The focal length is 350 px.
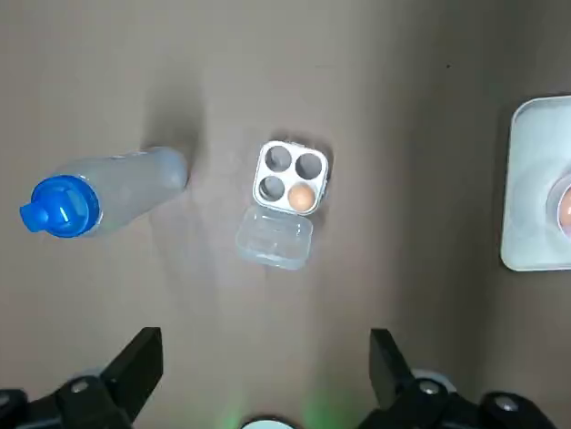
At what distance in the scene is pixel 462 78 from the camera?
510 mm

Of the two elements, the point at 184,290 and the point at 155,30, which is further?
the point at 184,290

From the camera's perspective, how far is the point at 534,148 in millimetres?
524

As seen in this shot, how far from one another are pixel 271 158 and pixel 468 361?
49.8cm

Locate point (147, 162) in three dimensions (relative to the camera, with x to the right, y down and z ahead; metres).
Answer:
(-0.185, -0.069, 0.473)

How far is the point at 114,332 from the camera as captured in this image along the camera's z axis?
66.0 centimetres

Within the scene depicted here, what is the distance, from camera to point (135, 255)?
619 mm

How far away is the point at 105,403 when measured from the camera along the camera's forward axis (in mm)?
86

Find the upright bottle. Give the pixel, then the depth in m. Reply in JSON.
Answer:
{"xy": [104, 187], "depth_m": 0.372}

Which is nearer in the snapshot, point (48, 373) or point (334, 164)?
point (334, 164)

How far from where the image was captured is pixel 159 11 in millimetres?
519

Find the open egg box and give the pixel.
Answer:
[276,237]

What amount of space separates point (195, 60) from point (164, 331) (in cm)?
47.5

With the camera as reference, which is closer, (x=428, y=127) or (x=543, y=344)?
(x=428, y=127)

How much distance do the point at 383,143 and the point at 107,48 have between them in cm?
44.4

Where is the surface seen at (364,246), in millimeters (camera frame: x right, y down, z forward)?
(130, 53, 583)

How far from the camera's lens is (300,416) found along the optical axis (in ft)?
2.208

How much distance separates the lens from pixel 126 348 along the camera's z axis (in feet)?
0.396

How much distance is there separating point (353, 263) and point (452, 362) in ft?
0.854
